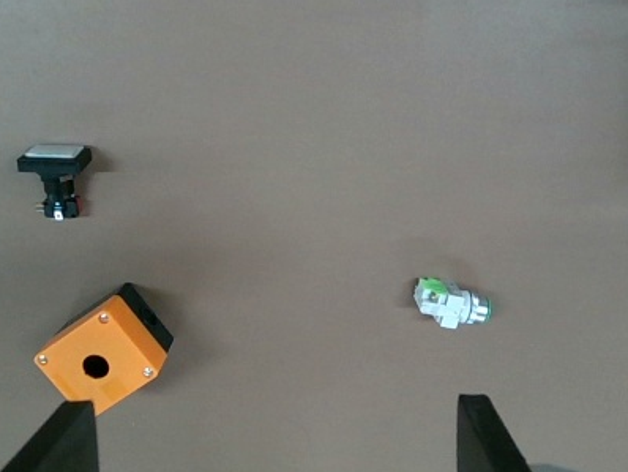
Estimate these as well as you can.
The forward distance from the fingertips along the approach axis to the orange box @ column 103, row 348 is 32.6 cm.
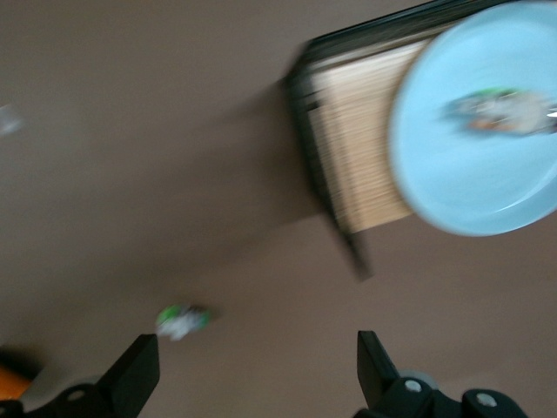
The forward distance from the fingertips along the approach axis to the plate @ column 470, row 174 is 13.9 cm.
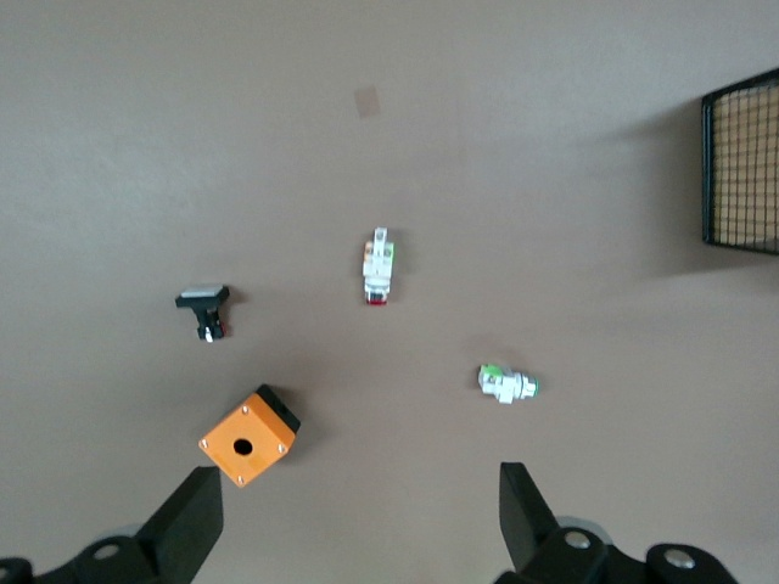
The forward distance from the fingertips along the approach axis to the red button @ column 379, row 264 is 34.2 cm.
